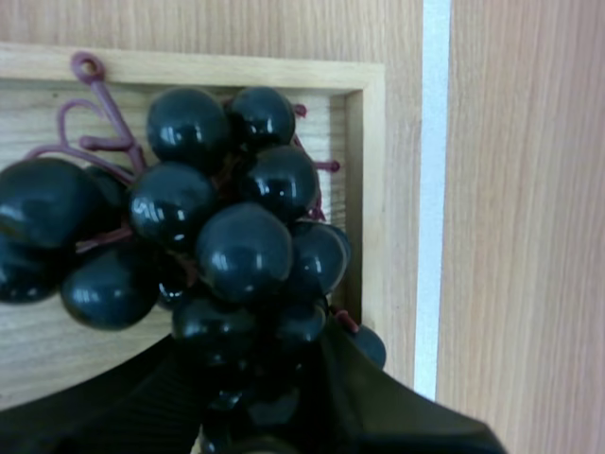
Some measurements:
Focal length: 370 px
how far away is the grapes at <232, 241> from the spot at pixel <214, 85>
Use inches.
2.1
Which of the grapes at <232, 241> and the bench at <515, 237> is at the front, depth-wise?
grapes
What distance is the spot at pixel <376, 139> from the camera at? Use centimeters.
11.8
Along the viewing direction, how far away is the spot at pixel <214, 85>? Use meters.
0.102
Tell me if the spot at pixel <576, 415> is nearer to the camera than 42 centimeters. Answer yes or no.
yes
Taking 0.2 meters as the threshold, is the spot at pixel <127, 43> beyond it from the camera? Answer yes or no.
no
